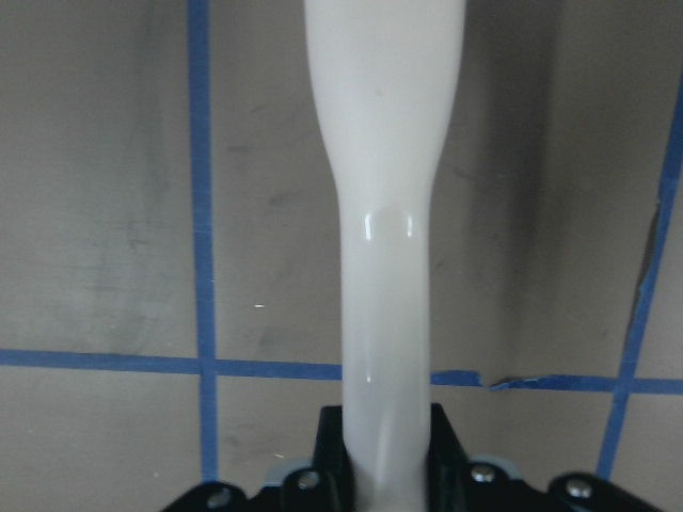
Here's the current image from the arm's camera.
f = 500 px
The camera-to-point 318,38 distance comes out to 4.7 inches.
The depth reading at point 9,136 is 9.5 inches.
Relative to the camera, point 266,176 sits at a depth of 9.7 inches.
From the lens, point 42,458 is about 11.5 inches away.
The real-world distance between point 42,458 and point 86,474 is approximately 1.1 inches.
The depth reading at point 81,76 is 9.2 inches.
